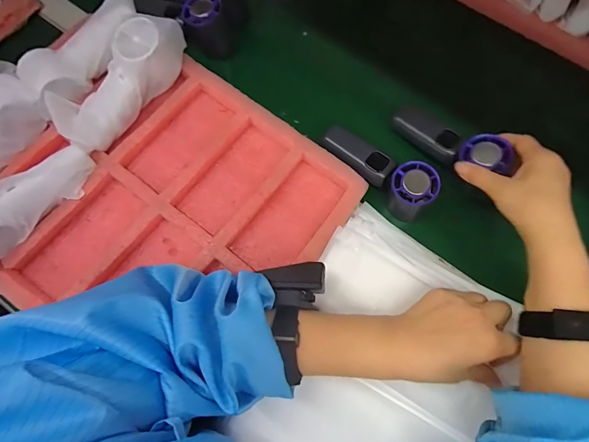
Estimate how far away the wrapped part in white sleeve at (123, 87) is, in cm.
42.8
